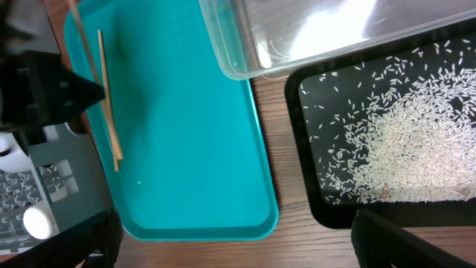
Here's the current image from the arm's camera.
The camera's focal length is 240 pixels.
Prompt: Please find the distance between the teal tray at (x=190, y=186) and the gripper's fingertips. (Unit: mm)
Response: 303 mm

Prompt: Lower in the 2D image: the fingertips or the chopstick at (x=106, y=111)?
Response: The fingertips

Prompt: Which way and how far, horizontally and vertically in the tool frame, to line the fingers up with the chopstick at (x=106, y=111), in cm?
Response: Left 21.8 cm and down 6.2 cm

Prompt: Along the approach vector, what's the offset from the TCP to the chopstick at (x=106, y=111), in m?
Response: 0.307 m

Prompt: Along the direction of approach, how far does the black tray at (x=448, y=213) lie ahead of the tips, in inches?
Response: 4.9 in

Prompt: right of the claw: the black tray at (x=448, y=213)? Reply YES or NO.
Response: YES

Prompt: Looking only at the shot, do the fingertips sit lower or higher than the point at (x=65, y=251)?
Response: Higher

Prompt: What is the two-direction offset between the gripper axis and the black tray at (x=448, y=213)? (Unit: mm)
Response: Right 225 mm and down 112 mm

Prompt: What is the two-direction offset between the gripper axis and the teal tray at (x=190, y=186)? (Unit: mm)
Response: Left 74 mm and down 166 mm

